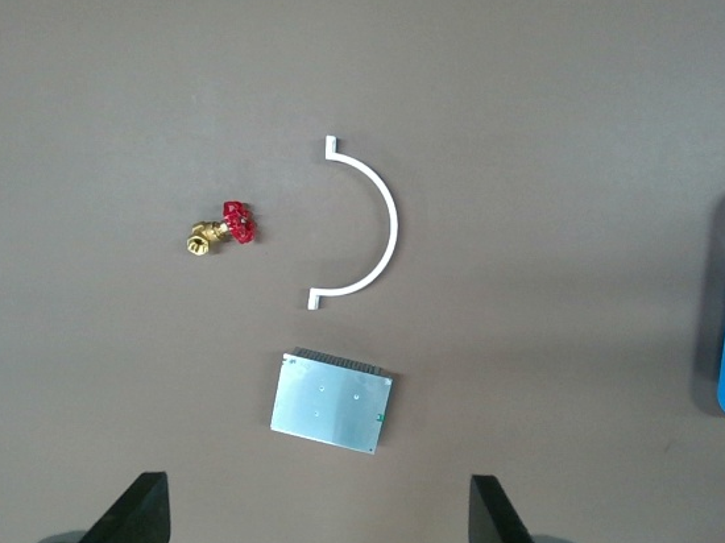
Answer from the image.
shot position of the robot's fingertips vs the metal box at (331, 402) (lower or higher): Lower.
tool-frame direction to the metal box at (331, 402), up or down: Down.
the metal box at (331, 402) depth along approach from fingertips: 43.5 cm.
